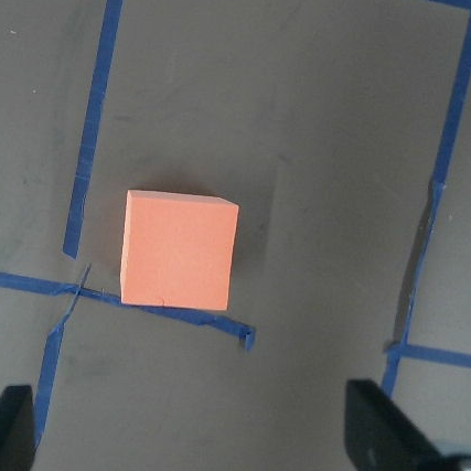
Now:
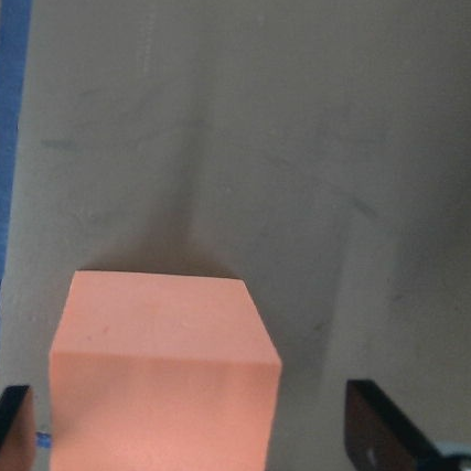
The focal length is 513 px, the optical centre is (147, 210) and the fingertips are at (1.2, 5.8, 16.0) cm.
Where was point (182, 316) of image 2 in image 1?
[190, 200]
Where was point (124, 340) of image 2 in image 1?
[164, 199]
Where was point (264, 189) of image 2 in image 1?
[231, 146]
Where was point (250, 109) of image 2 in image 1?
[224, 103]
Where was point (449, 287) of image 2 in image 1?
[332, 206]
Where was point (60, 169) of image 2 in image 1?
[123, 132]
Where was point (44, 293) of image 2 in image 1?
[109, 204]
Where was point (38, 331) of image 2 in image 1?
[104, 226]
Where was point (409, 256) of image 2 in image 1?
[309, 186]
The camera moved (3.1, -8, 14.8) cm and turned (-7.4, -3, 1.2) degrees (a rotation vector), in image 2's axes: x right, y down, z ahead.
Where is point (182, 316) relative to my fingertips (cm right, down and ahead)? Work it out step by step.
Same point in image 1: (190, 200)
Lens distortion: small
With the camera's turn undone = (190, 200) rotated by (7.4, 3, -1.2) degrees = (217, 132)
Disparity in y = 132 - 316 = -184 px
Pixels from centre = 132 - 210 = -78 px
Depth = (focal length * move down - pixels from centre * move ahead) / disparity = (513 * (-8) - (-78) * 14.8) / (-184) = (-4104 - (-1154.4)) / (-184) = -2949.6 / (-184) = 16.0 cm
Right of the camera = (x - centre x) * depth / focal length = (182 - 147) * 16.0 / 513 = 1.1 cm
Down from the camera = (y - centre y) * depth / focal length = (316 - 210) * 16.0 / 513 = 3.3 cm
Offset = (right, down, depth) - fingertips = (1.1, 3.3, 16.0) - (1.2, 5.8, 16.0) = (-0.1, -2.5, 0.0) cm
Between the fingers? no
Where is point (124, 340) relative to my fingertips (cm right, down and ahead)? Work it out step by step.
Same point in image 1: (164, 199)
Lens distortion: small
With the camera's turn undone = (164, 199) rotated by (7.4, 3, -1.2) degrees = (190, 131)
Disparity in y = 131 - 340 = -209 px
Pixels from centre = 131 - 210 = -79 px
Depth = (focal length * move down - pixels from centre * move ahead) / disparity = (513 * (-8) - (-79) * 14.8) / (-209) = (-4104 - (-1169.2)) / (-209) = -2934.8 / (-209) = 14.0 cm
Right of the camera = (x - centre x) * depth / focal length = (124 - 147) * 14.0 / 513 = -0.6 cm
Down from the camera = (y - centre y) * depth / focal length = (340 - 210) * 14.0 / 513 = 3.5 cm
Offset = (right, down, depth) - fingertips = (-0.6, 3.5, 14.0) - (1.2, 5.8, 16.0) = (-1.8, -2.3, -2.0) cm
Between the fingers? no
